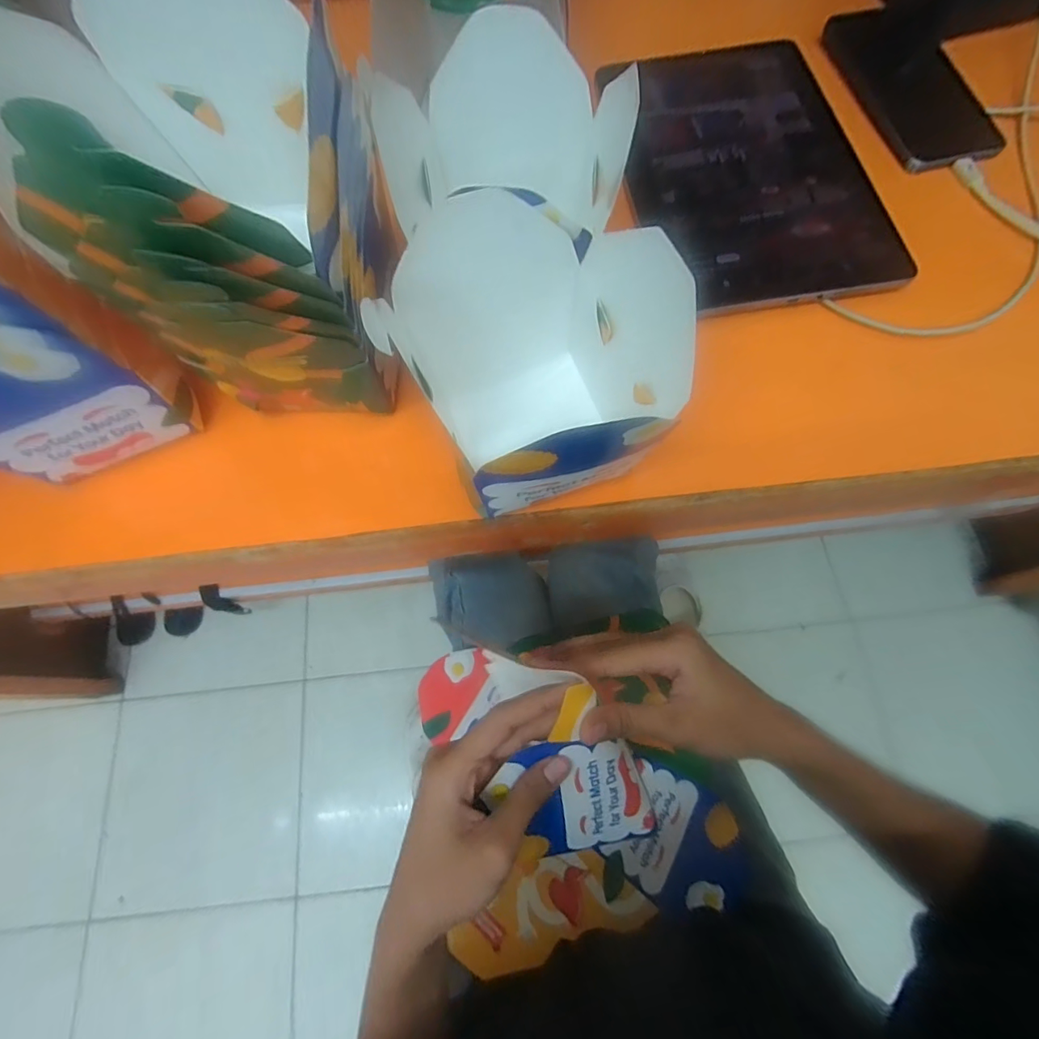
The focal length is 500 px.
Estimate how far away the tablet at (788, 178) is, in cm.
36.8
